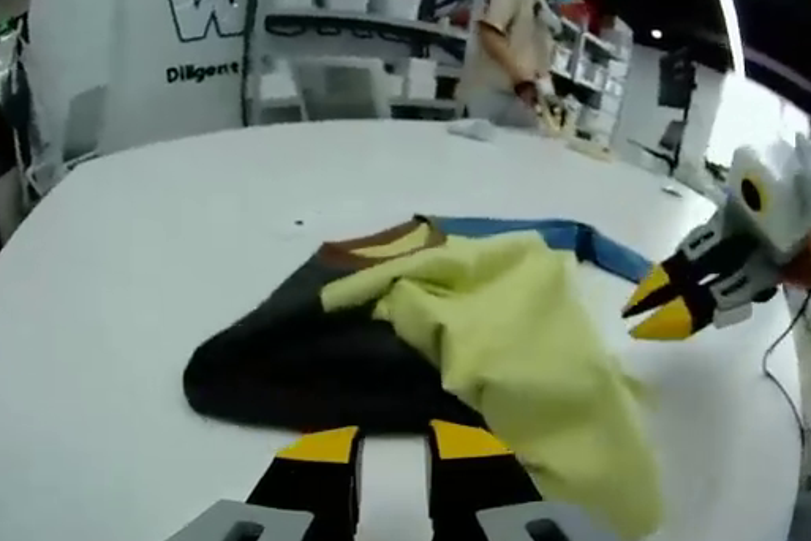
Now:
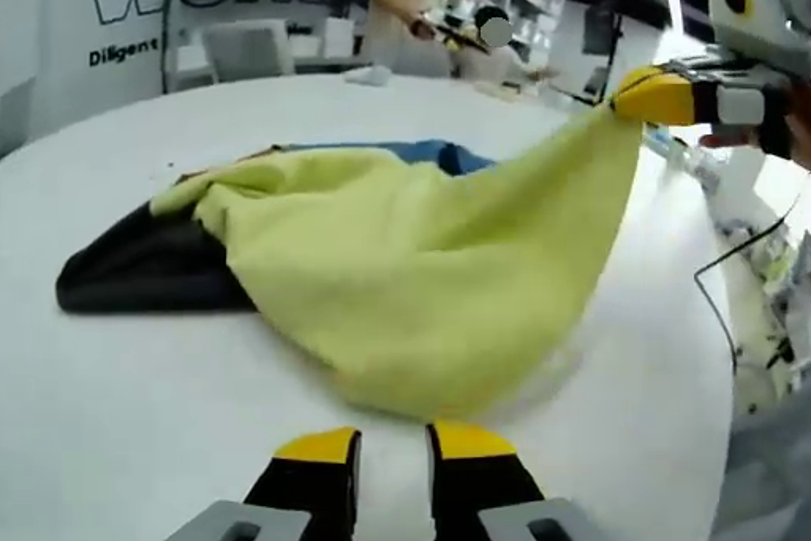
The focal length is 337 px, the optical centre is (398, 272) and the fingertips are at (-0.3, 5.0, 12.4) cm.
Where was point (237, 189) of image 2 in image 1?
[422, 285]
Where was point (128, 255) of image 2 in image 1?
[286, 353]
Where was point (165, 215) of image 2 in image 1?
[339, 311]
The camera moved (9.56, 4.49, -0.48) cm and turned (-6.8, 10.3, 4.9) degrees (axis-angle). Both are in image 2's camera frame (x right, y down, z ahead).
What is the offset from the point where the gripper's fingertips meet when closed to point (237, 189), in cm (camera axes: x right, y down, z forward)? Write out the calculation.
Same point in image 1: (422, 285)
Lens distortion: too large to triangulate
Depth ≈ 22.8 cm
Right of the camera ≈ -12.1 cm
Down from the camera ≈ -6.3 cm
From the fingertips = (right, down, depth) − fingertips = (-12.1, -6.3, 22.8) − (-0.3, 5.0, 12.4) = (-11.8, -11.3, 10.4) cm
Between the fingers? no
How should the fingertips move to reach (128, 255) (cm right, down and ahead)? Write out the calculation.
Same point in image 1: (286, 353)
Lens distortion: too large to triangulate
Depth ≈ 17.0 cm
Right of the camera ≈ -17.9 cm
Down from the camera ≈ -1.1 cm
From the fingertips = (right, down, depth) − fingertips = (-17.9, -1.1, 17.0) − (-0.3, 5.0, 12.4) = (-17.6, -6.1, 4.6) cm
Between the fingers? no
